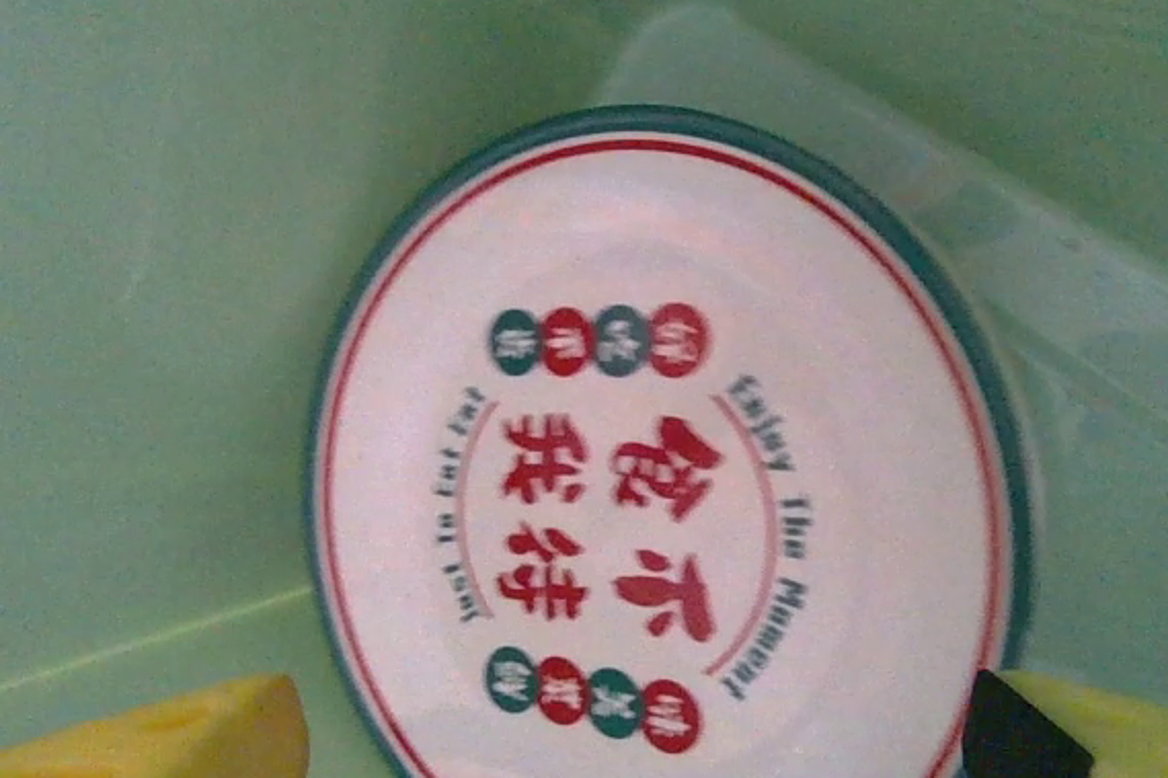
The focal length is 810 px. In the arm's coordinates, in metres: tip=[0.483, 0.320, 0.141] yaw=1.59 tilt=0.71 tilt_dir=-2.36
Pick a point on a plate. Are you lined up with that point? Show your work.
Plate: pixel (670, 481)
Spot straight below the gripper: (834, 599)
Error right in the image ≈ -0.038 m
Error up in the image ≈ 0.023 m
Image right, in the arm's axes = (cos(yaw), sin(yaw)) = (cos(1.59), sin(1.59)) = (-0.019, 1.000)
Image up, in the arm's axes = (-sin(yaw), cos(yaw)) = (-1.000, -0.019)
Move = error right · image right + error up · image up = -0.038 · (-0.019, 1.000) + 0.023 · (-1.000, -0.019) = (-0.022, -0.038) m
New position = tip + move = (0.483, 0.320) + (-0.022, -0.038) = (0.461, 0.282) m
Length of the move = √((-0.022)² + (-0.038)²) = 0.044 m
Lined up (within 0.02 m)? 0.044 ≥ 0.02, so no
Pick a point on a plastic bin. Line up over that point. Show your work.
Plastic bin: pixel (206, 142)
Spot straight below the gripper: (834, 599)
Error right in the image ≈ -0.114 m
Error up in the image ≈ 0.097 m
Image right, in the arm's axes = (cos(yaw), sin(yaw)) = (cos(1.59), sin(1.59)) = (-0.019, 1.000)
Image up, in the arm's axes = (-sin(yaw), cos(yaw)) = (-1.000, -0.019)
Move = error right · image right + error up · image up = -0.114 · (-0.019, 1.000) + 0.097 · (-1.000, -0.019) = (-0.095, -0.116) m
New position = tip + move = (0.483, 0.320) + (-0.095, -0.116) = (0.388, 0.204) m
Length of the move = √((-0.095)² + (-0.116)²) = 0.150 m
Already lined up (within 0.02 m)? 0.150 ≥ 0.02, so no
